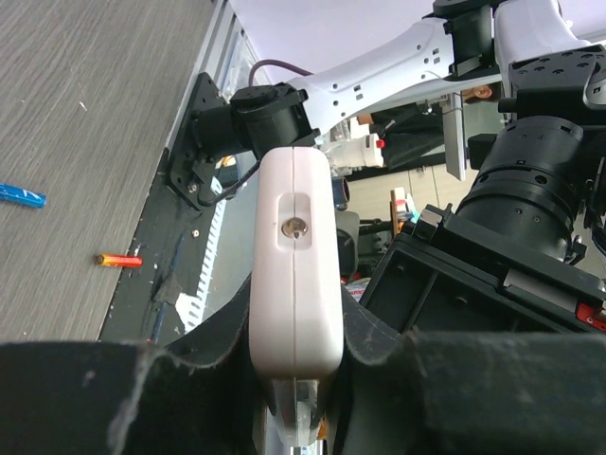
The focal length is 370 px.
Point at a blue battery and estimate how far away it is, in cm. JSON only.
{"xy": [11, 193], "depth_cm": 24.9}
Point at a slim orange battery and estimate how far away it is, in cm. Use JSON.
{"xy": [104, 260], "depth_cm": 31.1}
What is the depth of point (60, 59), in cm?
30.9
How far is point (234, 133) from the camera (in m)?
0.443
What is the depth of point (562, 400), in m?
0.031
